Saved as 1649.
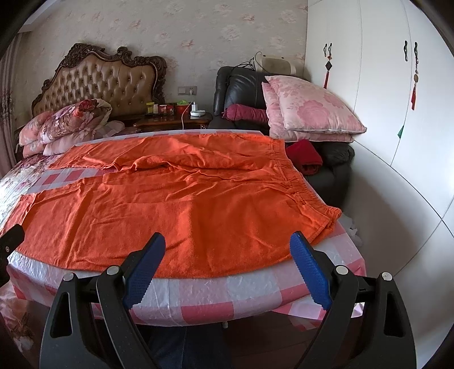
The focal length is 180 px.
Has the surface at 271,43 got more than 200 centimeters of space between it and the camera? no
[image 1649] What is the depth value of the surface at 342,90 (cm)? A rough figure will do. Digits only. 84
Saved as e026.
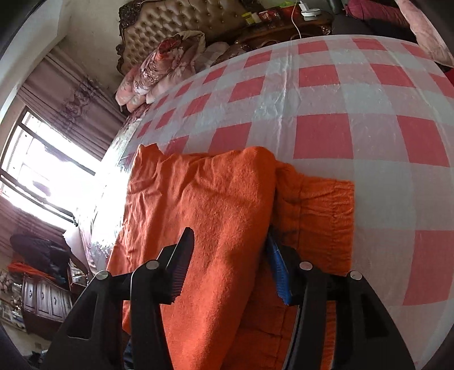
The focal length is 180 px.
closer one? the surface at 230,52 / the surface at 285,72 surface at 285,72
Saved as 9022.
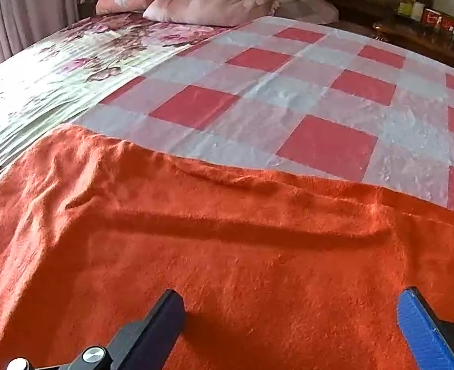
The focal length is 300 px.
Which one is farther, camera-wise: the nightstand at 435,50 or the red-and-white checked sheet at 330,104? nightstand
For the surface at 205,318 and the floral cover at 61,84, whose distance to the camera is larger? floral cover at 61,84
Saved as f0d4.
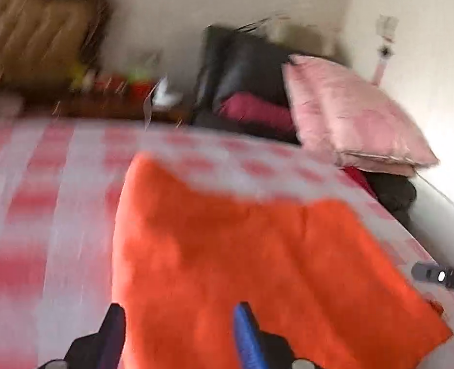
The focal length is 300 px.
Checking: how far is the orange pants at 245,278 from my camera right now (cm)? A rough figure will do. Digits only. 23
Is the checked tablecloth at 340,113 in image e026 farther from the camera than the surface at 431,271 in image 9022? yes
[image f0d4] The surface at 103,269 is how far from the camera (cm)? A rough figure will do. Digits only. 22
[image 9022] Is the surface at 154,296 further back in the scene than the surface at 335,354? yes
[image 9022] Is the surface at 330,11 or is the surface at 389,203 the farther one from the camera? surface at 330,11
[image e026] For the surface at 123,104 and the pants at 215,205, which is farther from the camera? surface at 123,104
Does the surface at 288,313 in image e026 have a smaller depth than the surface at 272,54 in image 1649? yes
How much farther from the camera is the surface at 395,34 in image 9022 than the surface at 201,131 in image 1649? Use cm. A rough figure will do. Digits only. 19
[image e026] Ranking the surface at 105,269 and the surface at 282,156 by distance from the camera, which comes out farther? surface at 105,269
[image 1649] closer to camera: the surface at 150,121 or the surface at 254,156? surface at 254,156
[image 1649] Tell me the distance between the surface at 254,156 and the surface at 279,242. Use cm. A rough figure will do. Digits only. 22
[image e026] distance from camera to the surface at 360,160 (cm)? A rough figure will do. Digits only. 11
